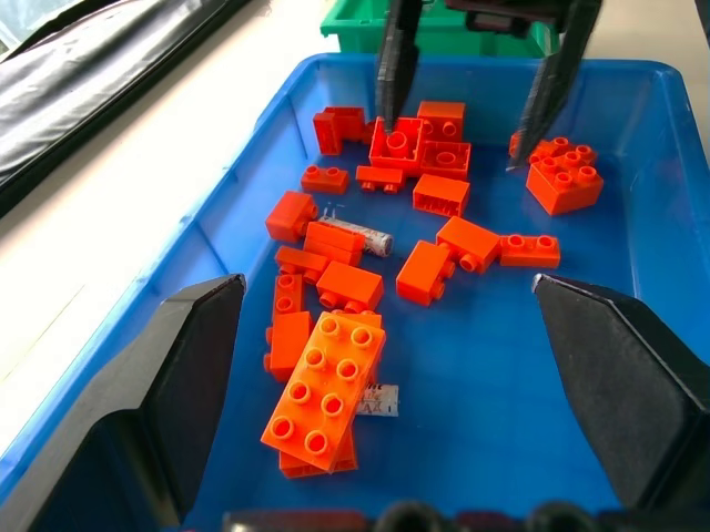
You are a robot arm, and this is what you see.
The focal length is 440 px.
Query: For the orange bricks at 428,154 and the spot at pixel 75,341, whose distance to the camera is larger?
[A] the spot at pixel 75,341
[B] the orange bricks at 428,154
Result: B
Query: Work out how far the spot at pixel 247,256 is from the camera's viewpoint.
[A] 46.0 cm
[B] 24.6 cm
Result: B
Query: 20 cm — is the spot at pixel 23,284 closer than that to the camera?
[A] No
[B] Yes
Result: A
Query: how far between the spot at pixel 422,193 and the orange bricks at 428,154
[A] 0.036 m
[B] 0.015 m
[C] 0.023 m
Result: A
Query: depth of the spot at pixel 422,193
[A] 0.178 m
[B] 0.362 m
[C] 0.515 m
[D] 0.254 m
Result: D
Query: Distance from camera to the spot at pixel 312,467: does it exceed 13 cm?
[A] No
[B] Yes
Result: B
